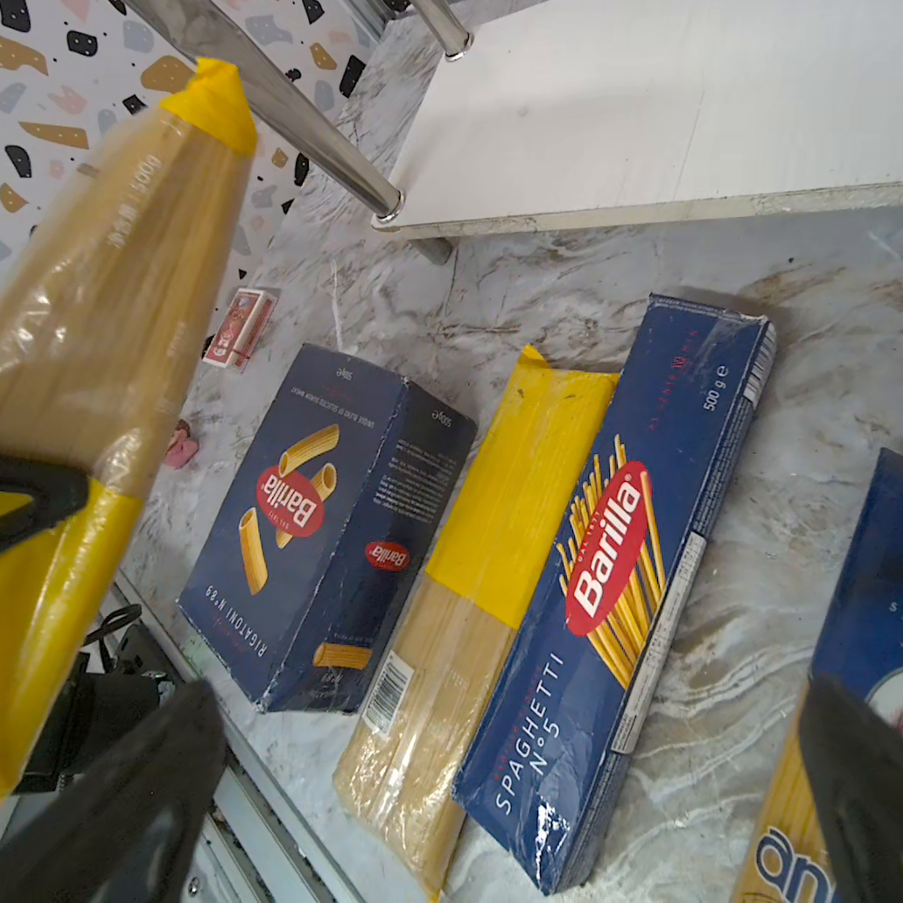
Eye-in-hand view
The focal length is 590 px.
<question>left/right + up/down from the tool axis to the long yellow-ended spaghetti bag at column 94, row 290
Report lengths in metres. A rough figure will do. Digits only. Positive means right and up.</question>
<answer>(-0.15, 0.02)</answer>
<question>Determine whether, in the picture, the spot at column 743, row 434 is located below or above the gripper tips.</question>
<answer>above</answer>
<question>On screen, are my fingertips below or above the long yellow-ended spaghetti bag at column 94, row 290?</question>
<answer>below</answer>
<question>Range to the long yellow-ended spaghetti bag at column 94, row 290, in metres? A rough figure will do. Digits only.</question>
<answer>0.20</answer>
